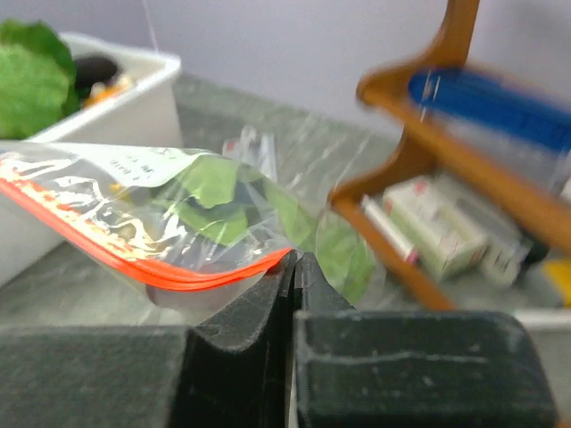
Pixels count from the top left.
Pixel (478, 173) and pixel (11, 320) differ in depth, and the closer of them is pixel (478, 173).
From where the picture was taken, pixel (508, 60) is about 17.4 inches away.
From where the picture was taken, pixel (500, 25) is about 16.7 inches away.
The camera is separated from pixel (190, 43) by 32.0 inches.
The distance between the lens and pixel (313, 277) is 4.4 inches.
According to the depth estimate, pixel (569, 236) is 9.6 inches from the camera.
